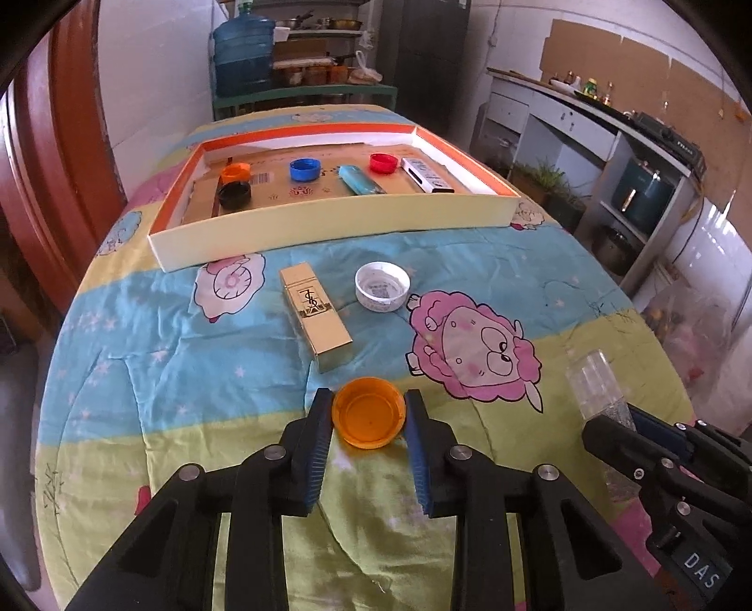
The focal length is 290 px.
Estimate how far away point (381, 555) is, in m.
0.09
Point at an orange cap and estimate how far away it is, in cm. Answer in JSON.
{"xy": [233, 172], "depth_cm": 24.2}
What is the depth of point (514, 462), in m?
0.11
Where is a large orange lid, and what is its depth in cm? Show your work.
Position in the image: (369, 410)
Edge pixels: (369, 377), (369, 449)
Size in the image = 449 - 377 = 72 px
Real size: about 3.0 cm
Distance = focal length * real size / size in the image = 290 * 3.0 / 72 = 12.1 cm
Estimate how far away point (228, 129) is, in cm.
44.2
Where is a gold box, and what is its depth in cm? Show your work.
Position in the image: (325, 332)
Edge pixels: (299, 322), (333, 307)
Size in the image = sqrt((333 - 299)^2 + (322 - 307)^2) = 37 px
Real size: about 1.8 cm
Distance = focal length * real size / size in the image = 290 * 1.8 / 37 = 14.1 cm
